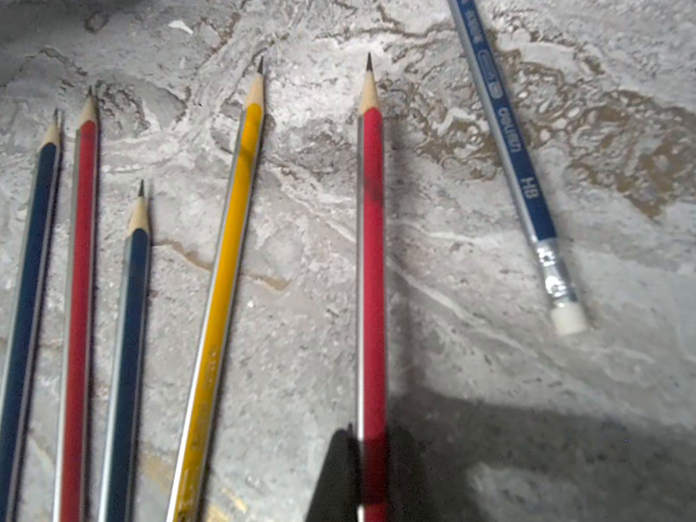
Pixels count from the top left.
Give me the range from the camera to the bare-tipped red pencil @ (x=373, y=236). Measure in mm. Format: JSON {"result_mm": 112}
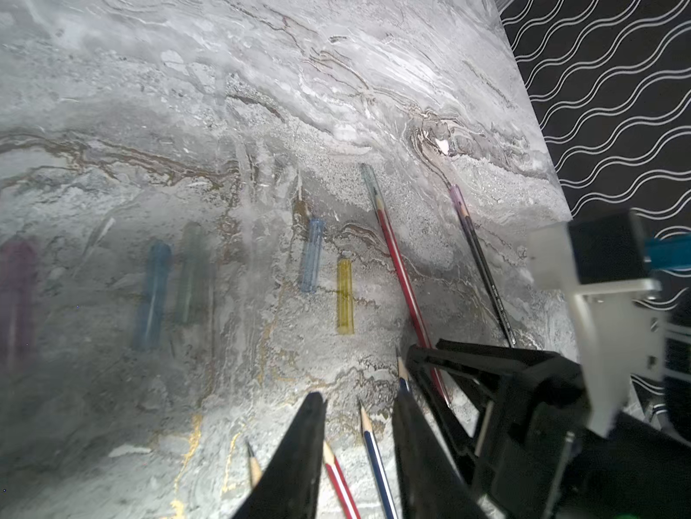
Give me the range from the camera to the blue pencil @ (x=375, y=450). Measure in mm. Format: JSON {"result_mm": 183}
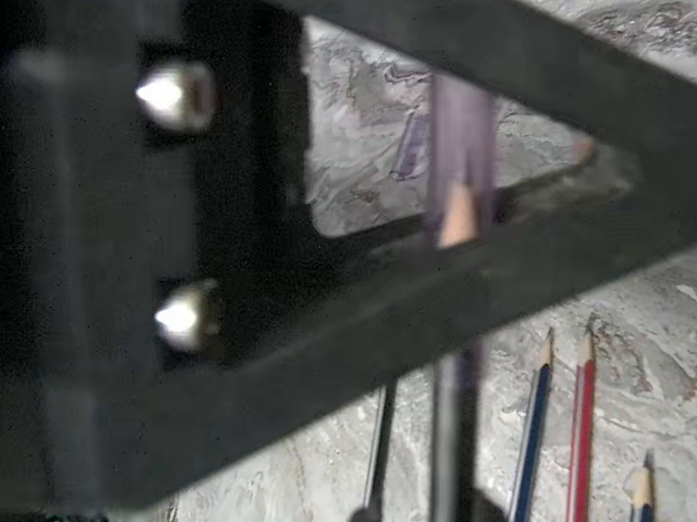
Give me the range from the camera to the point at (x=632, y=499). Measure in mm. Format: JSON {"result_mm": 230}
